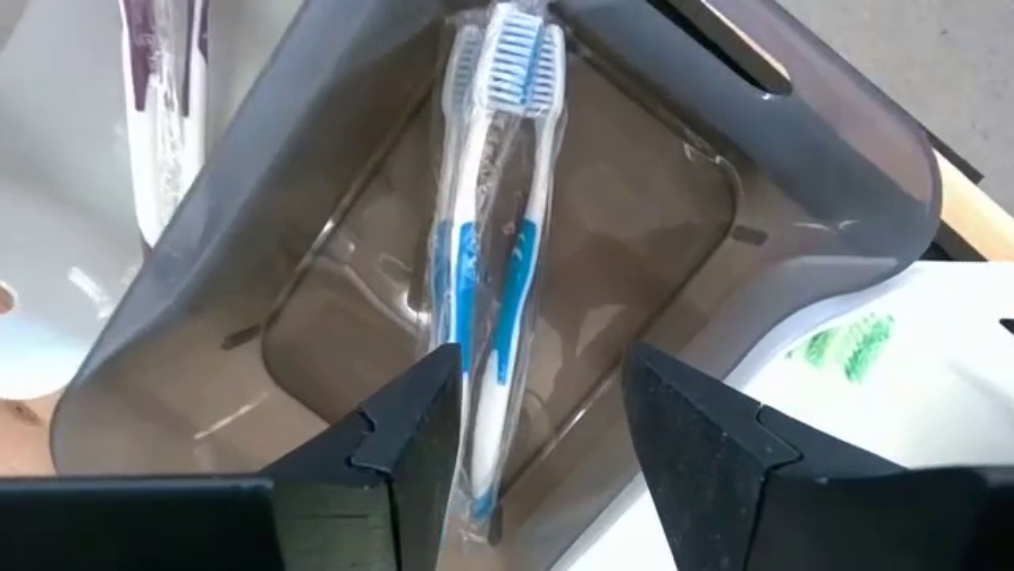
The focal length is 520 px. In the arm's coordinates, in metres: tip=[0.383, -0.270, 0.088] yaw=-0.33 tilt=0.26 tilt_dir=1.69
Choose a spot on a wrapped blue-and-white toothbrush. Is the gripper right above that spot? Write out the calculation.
Wrapped blue-and-white toothbrush: at (499, 272)
Going straight down, the gripper lands at: (558, 301)
Error right in the image ≈ -0.020 m
Error up in the image ≈ 0.012 m
Image right, in the arm's axes = (cos(yaw), sin(yaw)) = (cos(-0.33), sin(-0.33)) = (0.946, -0.324)
Image up, in the arm's axes = (-sin(yaw), cos(yaw)) = (0.324, 0.946)
Move = error right × image right + error up × image up = -0.020 × (0.946, -0.324) + 0.012 × (0.324, 0.946) = (-0.015, 0.018) m
Target = tip + move = (0.383, -0.270) + (-0.015, 0.018) = (0.368, -0.252) m
Length of the move = √((-0.015)² + 0.018²) = 0.023 m
Lined up (within 0.02 m)? 0.023 ≥ 0.02, so no
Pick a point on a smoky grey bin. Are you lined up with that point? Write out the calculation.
Smoky grey bin: at (792, 143)
Going straight down, the gripper lands at: (558, 301)
Error right in the image ≈ 0.061 m
Error up in the image ≈ 0.051 m
Image right, in the arm's axes = (cos(yaw), sin(yaw)) = (cos(-0.33), sin(-0.33)) = (0.946, -0.324)
Image up, in the arm's axes = (-sin(yaw), cos(yaw)) = (0.324, 0.946)
Move = error right × image right + error up × image up = 0.061 × (0.946, -0.324) + 0.051 × (0.324, 0.946) = (0.074, 0.028) m
Target = tip + move = (0.383, -0.270) + (0.074, 0.028) = (0.457, -0.242) m
Length of the move = √(0.074² + 0.028²) = 0.079 m
Lined up (within 0.02 m)? 0.079 ≥ 0.02, so no
